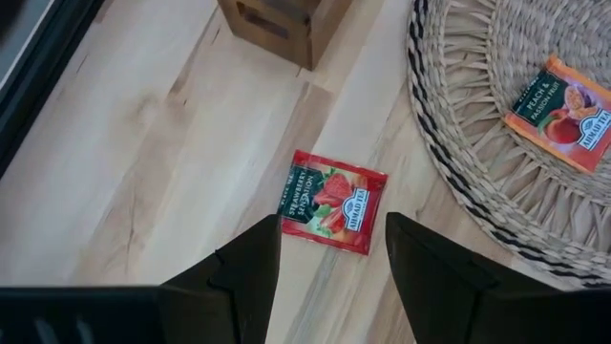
Q1. From the fingertips, how far forward (along the gripper axis) is the red sachet? I need it in cm.
A1. 12.4 cm

